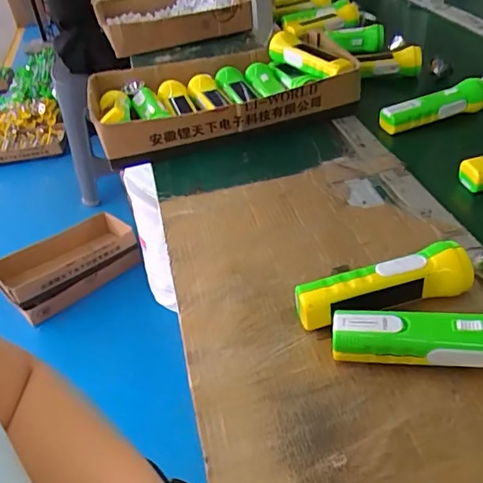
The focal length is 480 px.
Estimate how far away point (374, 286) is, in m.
0.440
